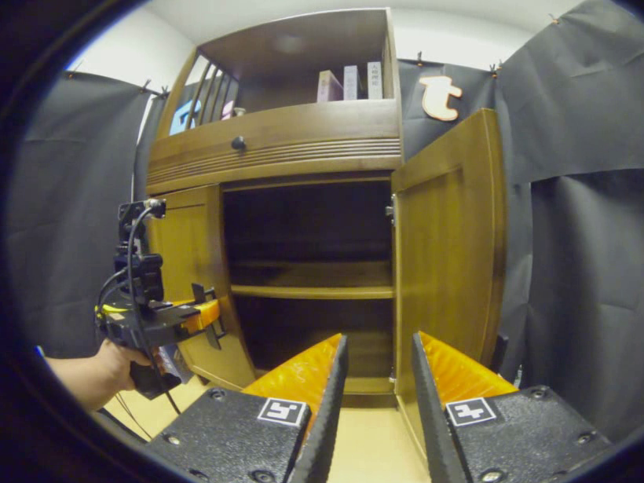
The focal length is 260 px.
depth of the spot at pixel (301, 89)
Estimated at 30.8 inches.
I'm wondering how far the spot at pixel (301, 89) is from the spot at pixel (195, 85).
They're about 23.4 inches apart.
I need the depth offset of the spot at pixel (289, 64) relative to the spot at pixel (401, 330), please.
It's 12.7 inches deeper.
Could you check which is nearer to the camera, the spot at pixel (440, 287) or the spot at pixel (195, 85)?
Pretty sure it's the spot at pixel (440, 287).
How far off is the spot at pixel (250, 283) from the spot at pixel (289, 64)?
32.8 inches
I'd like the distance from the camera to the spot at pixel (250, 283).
It's about 20.4 inches away.
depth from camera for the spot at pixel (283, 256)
The depth is 30.7 inches.
